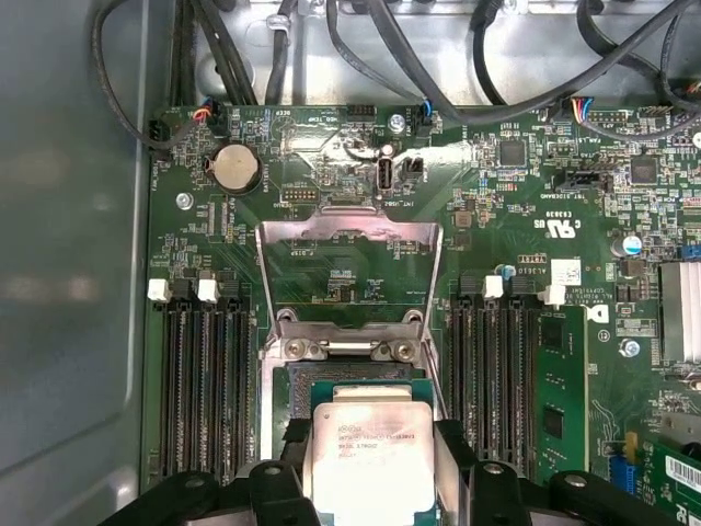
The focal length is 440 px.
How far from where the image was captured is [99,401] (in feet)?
0.531

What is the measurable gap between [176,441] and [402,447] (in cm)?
10.0

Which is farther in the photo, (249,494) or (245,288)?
(245,288)

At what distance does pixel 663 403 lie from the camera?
184 mm

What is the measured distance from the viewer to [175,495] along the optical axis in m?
0.099

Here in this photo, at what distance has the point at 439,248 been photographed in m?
0.189

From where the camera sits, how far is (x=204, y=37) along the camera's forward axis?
8.43 inches

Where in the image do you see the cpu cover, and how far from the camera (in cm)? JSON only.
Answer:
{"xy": [348, 264], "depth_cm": 19.1}

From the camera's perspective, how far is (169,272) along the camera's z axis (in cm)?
19.2

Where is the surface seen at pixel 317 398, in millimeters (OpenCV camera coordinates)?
(-11, 48, 159)

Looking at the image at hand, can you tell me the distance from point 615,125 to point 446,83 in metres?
0.078

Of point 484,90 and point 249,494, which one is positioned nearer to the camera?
point 249,494

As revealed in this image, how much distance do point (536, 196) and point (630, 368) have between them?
8.5 centimetres

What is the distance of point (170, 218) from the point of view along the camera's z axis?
7.62 inches

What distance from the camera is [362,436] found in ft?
0.497

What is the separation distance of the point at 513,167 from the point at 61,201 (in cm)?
17.6

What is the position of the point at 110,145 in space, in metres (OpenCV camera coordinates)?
(-0.093, -0.048, 0.168)
